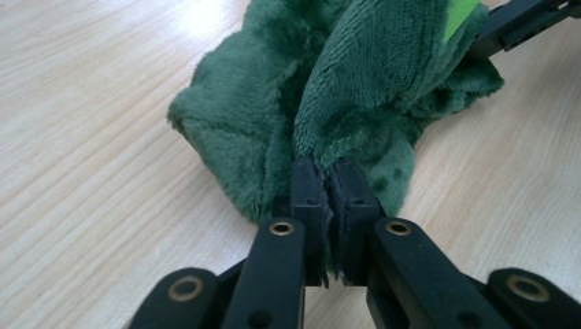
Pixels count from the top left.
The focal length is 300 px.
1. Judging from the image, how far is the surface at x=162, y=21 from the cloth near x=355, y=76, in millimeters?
179 millimeters.
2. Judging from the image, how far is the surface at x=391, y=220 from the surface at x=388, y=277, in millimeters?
16 millimeters.
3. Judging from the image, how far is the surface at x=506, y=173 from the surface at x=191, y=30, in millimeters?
215 millimeters.
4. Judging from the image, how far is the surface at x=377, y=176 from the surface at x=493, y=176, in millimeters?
90 millimeters.
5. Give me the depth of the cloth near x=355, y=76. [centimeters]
9.4 centimeters.
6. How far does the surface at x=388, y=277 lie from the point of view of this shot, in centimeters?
6.1 centimeters.
